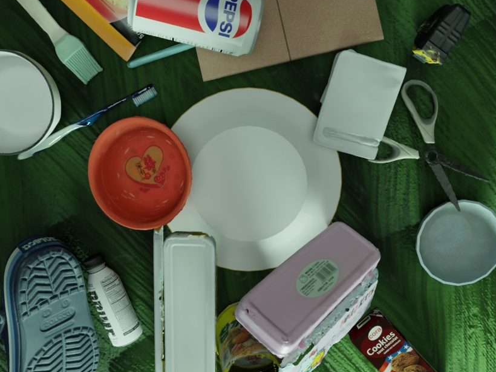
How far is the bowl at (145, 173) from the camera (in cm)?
65.1
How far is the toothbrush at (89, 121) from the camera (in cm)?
66.4
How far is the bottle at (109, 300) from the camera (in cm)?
69.0
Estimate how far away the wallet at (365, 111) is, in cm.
64.7
